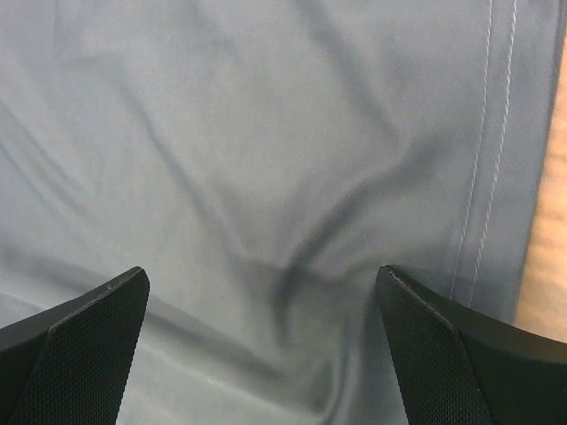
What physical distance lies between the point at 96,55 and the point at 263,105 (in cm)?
11.3

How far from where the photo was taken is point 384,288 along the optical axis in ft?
0.46

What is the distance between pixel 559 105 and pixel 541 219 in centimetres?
3.6

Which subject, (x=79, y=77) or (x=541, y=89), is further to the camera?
(x=79, y=77)

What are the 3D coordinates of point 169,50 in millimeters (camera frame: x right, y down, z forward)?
(-56, -79, 193)

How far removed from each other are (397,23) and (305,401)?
157mm

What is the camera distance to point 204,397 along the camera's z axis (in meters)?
0.20

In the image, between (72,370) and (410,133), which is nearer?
(72,370)

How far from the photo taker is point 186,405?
0.20m

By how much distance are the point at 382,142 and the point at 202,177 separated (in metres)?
0.09

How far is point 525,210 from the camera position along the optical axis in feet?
0.42

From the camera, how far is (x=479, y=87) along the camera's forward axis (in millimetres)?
133

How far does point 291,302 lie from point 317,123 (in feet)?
0.25

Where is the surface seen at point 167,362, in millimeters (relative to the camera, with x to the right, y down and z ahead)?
(-62, 80, 207)

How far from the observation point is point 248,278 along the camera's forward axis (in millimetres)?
181

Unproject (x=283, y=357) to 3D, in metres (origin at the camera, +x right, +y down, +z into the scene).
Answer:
(0.000, 0.065, 0.175)

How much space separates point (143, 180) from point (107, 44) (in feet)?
0.25

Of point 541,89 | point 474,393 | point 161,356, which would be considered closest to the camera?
point 474,393

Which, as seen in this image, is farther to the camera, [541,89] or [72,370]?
[541,89]

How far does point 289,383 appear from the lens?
174mm

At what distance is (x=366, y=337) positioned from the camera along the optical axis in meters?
0.16

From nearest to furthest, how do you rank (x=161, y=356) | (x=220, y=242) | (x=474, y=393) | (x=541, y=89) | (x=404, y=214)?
1. (x=474, y=393)
2. (x=541, y=89)
3. (x=404, y=214)
4. (x=220, y=242)
5. (x=161, y=356)

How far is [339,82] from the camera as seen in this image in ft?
0.51
